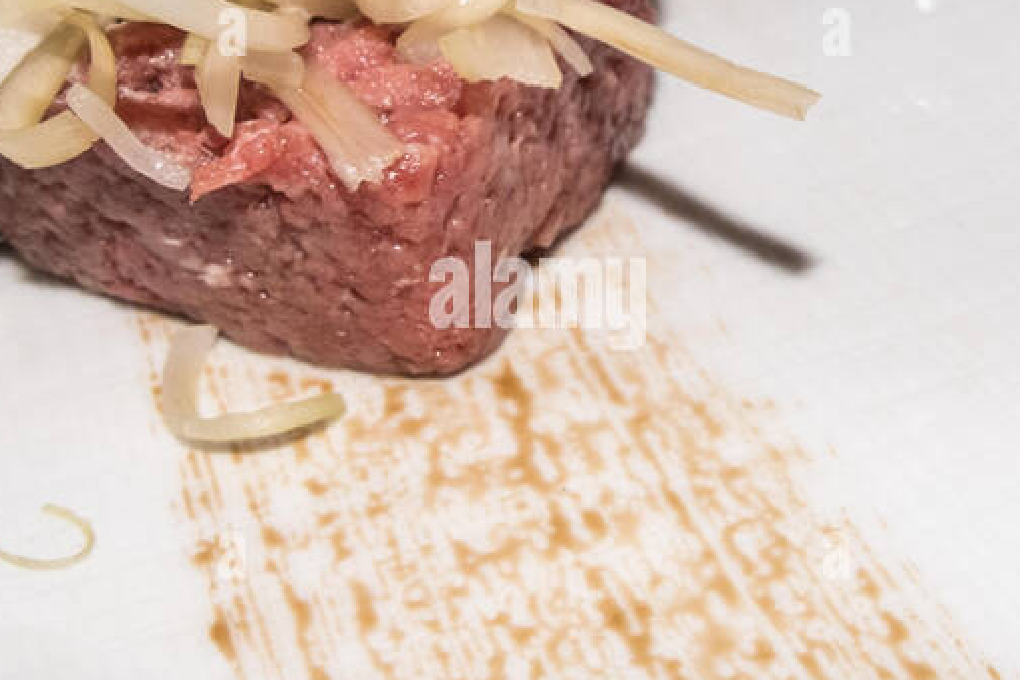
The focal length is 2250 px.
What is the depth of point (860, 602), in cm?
25.8
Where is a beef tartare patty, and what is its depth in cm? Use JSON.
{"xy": [304, 218], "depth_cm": 27.5}
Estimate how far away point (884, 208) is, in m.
0.302
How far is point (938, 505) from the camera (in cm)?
26.6
